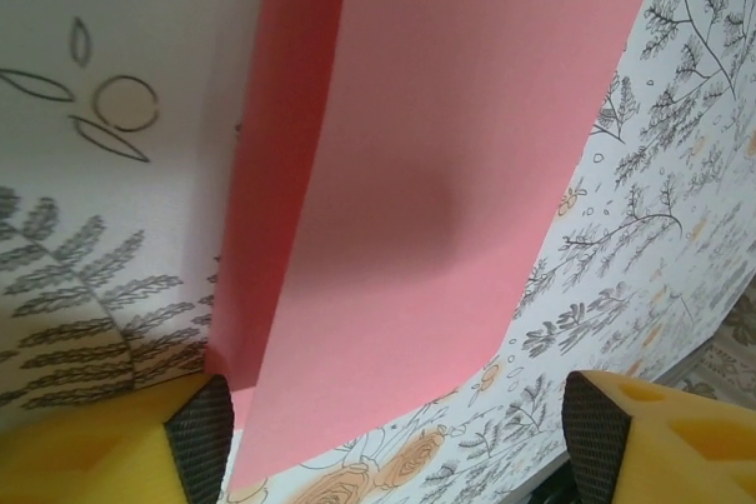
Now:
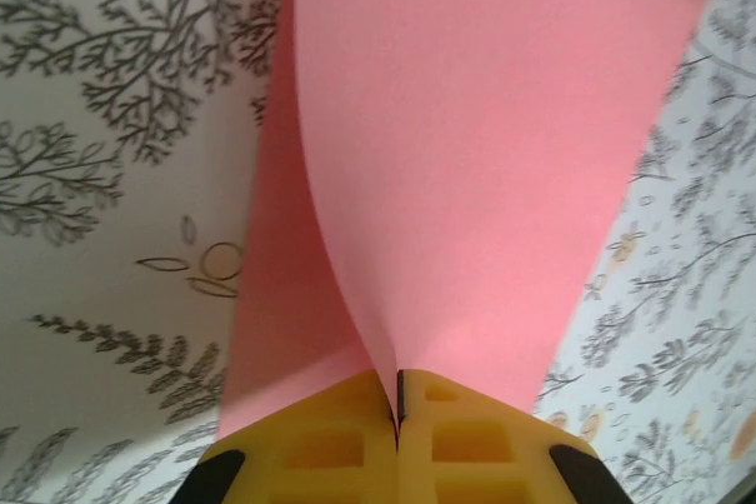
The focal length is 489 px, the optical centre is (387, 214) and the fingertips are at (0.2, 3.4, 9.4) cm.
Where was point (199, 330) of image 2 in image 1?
[78, 195]
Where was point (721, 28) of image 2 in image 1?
out of view
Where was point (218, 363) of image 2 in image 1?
[100, 245]
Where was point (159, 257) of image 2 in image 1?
[27, 71]
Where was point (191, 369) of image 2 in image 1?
[60, 247]
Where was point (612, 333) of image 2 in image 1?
[532, 287]
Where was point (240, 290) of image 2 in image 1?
[150, 153]
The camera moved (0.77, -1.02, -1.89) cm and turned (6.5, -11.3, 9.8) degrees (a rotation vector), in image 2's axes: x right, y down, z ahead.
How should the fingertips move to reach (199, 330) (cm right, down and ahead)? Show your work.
Same point in image 1: (78, 195)
Lens distortion: small
Corrected for the turn = (78, 195) rotated by (-6.5, 11.3, -9.8) degrees = (203, 290)
Shift in y = 290 − 330 = -40 px
Pixels from centre = 290 − 214 = 76 px
Depth = (focal length × move down − pixels from centre × move ahead) / shift = (489 × (-1.02) − 76 × (-1.89)) / (-40) = (-498.78 − (-143.64)) / (-40) = -355.14 / (-40) = 8.9 cm
Right of the camera = (x − centre x) × depth / focal length = (199 − 387) × 8.9 / 489 = -3.4 cm
Down from the camera = (y − centre y) × depth / focal length = (330 − 214) × 8.9 / 489 = 2.1 cm
From the fingertips = (right, down, depth) − fingertips = (-3.4, 2.1, 8.9) − (0.2, 3.4, 9.4) = (-3.6, -1.3, -0.5) cm
Would the fingertips close on that exact spot? maybe
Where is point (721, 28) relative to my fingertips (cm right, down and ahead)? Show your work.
Same point in image 1: out of view, so can't triangulate
Depth ≈ 15.0 cm
Right of the camera ≈ 10.4 cm
Down from the camera ≈ -5.8 cm
From the fingertips = (right, down, depth) − fingertips = (10.4, -5.8, 15.0) − (0.2, 3.4, 9.4) = (10.2, -9.2, 5.6) cm
Would the fingertips close on that exact spot? no
